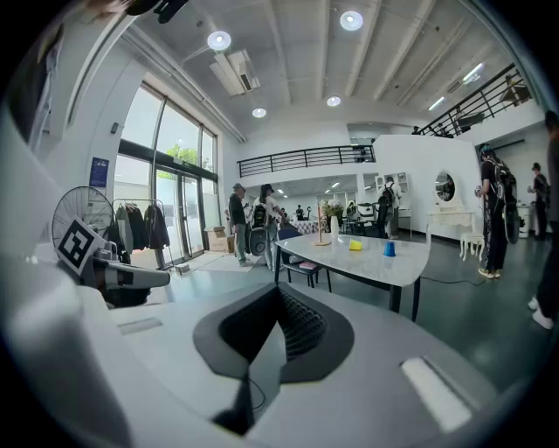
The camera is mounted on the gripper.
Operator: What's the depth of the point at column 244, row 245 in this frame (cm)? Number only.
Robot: 267.6
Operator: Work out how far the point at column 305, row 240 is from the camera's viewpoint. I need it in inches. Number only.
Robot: 50.1
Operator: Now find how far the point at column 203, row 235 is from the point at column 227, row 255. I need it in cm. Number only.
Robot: 110.6
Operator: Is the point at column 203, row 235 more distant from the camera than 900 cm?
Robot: No.
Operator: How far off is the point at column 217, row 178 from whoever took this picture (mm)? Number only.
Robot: 4660
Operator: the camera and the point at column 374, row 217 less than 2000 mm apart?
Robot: No.
